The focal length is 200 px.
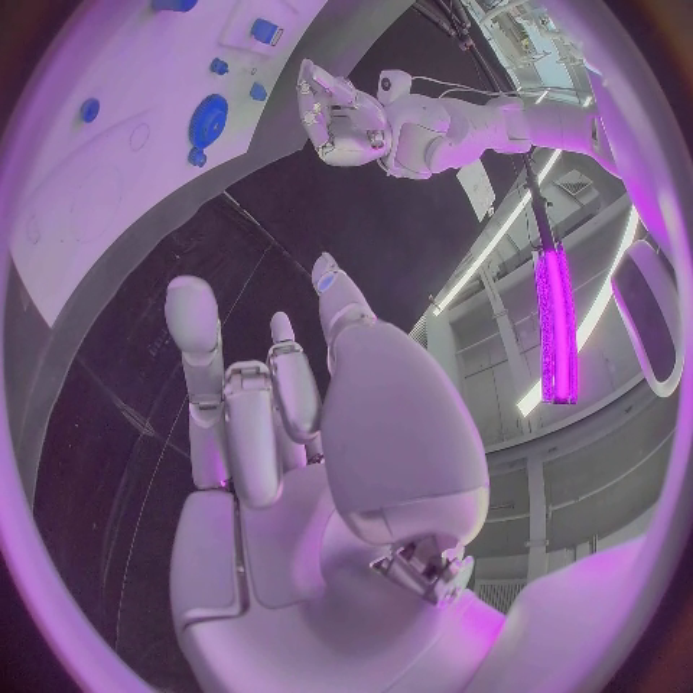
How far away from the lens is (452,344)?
8.934ft

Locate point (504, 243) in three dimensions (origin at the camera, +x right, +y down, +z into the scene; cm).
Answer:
(270.3, -134.7, 233.1)

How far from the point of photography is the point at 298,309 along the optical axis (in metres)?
0.937

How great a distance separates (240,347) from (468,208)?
4.542 feet

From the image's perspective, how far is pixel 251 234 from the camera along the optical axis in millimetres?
849

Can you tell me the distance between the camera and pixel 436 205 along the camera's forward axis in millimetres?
921

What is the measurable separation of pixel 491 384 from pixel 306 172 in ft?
9.905

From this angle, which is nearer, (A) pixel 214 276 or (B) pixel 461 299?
(A) pixel 214 276

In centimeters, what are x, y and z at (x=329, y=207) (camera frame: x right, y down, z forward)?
(-4.9, -57.1, 90.3)

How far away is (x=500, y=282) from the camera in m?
2.502

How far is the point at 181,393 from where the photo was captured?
0.556 m

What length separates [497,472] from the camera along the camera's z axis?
1.397 m

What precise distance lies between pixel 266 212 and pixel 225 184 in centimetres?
65.2

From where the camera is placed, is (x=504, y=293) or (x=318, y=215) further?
(x=504, y=293)

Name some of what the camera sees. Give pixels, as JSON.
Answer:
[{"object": "board", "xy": [87, 189]}]

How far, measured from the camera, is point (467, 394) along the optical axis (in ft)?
8.366

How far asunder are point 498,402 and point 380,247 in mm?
2500

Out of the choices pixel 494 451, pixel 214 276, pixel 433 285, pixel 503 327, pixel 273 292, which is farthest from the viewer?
pixel 503 327
